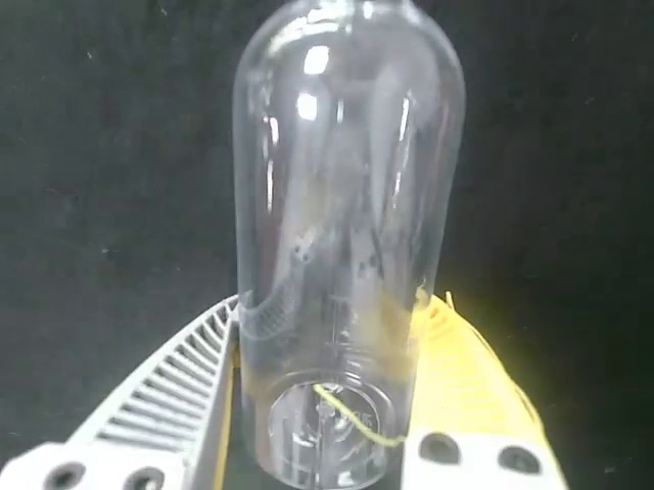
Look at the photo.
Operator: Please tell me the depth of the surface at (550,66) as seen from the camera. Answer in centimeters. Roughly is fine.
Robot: Approx. 18 cm.
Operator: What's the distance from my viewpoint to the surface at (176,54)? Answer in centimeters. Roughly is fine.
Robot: Approx. 22 cm.
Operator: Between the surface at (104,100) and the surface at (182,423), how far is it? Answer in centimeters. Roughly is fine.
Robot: Approx. 20 cm.
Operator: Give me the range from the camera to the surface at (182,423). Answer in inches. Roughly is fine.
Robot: Approx. 3 in.
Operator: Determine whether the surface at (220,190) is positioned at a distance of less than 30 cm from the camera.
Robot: Yep.
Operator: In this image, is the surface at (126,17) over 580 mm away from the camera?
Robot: Nope.
